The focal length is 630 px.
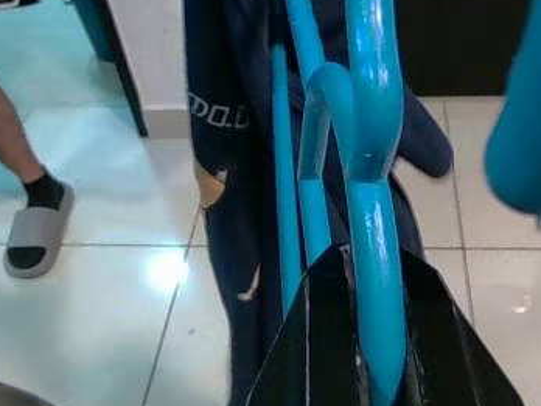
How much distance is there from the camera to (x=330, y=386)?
0.068 meters

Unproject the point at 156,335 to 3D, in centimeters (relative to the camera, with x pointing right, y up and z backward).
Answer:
(-20.1, -23.3, -113.8)

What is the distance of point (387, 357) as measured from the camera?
7.2cm

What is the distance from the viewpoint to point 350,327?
76 millimetres

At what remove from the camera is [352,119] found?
81 mm

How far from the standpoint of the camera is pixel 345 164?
0.278 feet

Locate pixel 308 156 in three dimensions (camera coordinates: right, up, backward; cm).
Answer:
(0.9, 1.1, -13.7)

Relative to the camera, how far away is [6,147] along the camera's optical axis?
1184mm

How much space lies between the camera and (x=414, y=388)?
70 millimetres

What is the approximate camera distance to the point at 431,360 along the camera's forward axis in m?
0.072

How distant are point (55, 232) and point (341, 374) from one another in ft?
4.256

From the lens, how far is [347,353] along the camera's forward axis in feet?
0.237

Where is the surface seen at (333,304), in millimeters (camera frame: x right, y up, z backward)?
(8, -13, -79)
